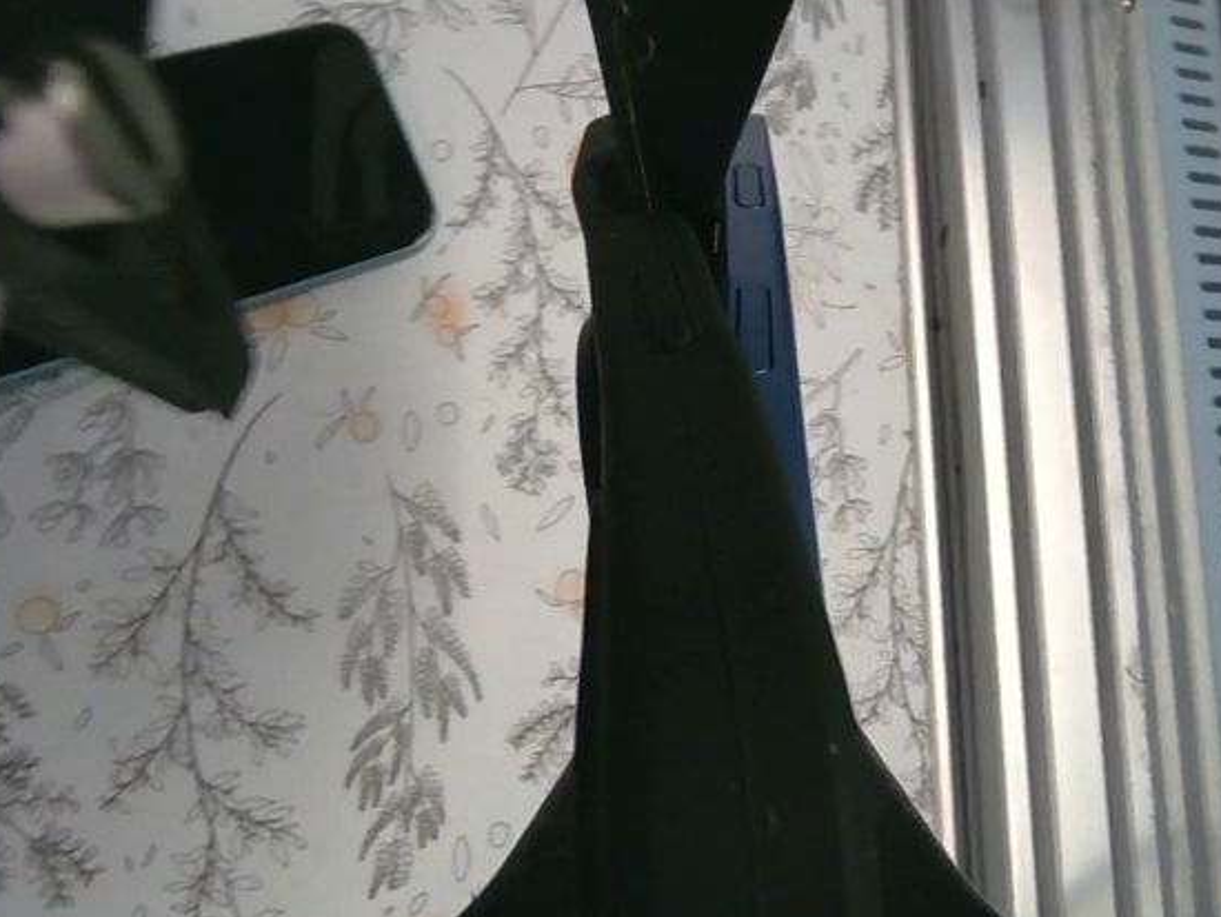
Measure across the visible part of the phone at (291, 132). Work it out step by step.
Real size: about 7.1 cm
Edge pixels: (261, 36), (337, 275)
Size in pixels = sqrt((337 - 261)^2 + (275 - 36)^2) = 251 px
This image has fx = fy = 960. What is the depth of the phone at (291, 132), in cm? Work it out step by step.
Depth = focal length * real size / size in pixels = 960 * 7.1 / 251 = 27.2 cm
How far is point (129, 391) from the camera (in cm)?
24.9
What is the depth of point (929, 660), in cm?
30.9
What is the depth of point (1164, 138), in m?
0.37
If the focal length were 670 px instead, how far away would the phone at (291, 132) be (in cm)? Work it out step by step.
Depth = focal length * real size / size in pixels = 670 * 7.1 / 251 = 19.0 cm
